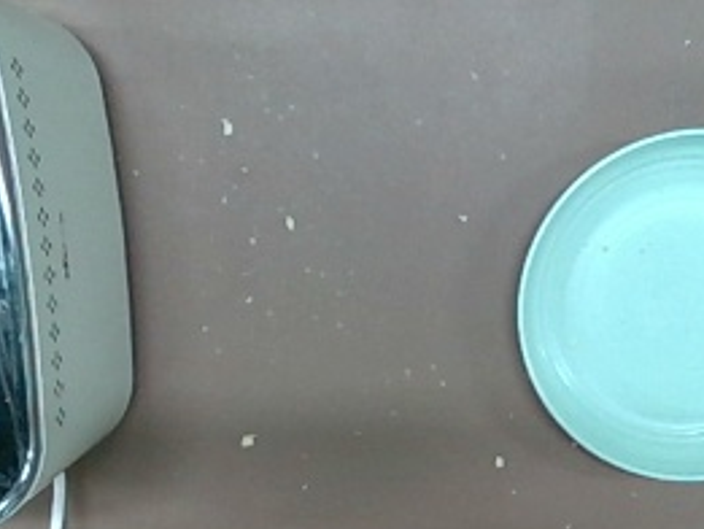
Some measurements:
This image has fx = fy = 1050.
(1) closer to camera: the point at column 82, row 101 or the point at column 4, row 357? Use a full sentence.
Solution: Out of the point at column 82, row 101 and the point at column 4, row 357, closest to the camera is the point at column 4, row 357.
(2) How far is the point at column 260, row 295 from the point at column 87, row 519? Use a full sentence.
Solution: A string stretched from the point at column 260, row 295 to the point at column 87, row 519 would measure 178 mm.
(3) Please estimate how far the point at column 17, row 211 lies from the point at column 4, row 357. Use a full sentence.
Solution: In the real scene, the point at column 17, row 211 and the point at column 4, row 357 are separated by 62 mm, point to point.
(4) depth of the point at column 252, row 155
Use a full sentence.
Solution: Relative to the camera, the point at column 252, row 155 sits at a depth of 611 mm.
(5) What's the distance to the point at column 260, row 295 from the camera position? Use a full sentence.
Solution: The photo places the point at column 260, row 295 at a depth of 618 mm.
